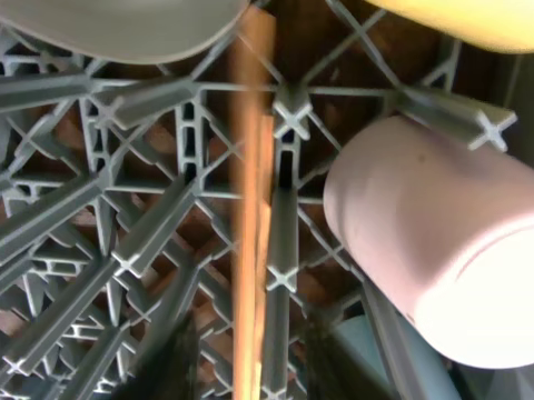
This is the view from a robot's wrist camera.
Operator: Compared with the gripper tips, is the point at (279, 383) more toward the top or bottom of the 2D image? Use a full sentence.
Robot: The point at (279, 383) is nearer the bottom of the 2D image than the gripper tips.
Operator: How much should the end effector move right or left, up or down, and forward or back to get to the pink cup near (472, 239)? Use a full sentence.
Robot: The arm brings its fingertips to the pink cup near (472, 239) by translating the gripper 0.057m to the right, 0.023m up and 0.008m forward.
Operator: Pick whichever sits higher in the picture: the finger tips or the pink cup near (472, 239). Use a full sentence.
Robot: In the picture, the pink cup near (472, 239) appears higher than the finger tips.
